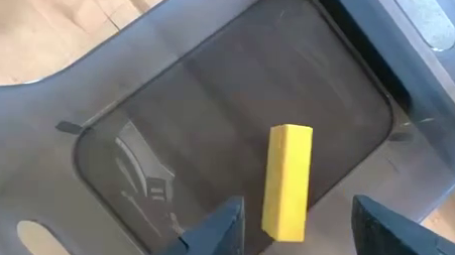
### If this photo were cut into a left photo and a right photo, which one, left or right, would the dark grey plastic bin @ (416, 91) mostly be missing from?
left

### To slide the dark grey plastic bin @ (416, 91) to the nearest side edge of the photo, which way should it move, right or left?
right

